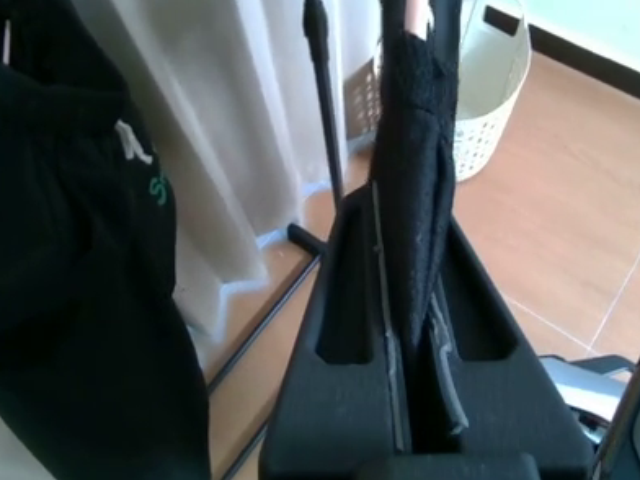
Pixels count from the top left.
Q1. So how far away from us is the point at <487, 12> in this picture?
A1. Somewhere near 1.38 metres.

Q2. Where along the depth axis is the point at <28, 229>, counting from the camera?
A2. Depth: 0.35 metres.

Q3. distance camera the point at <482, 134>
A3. 1.27 metres.

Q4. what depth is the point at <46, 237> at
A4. Roughly 0.35 metres from the viewpoint.

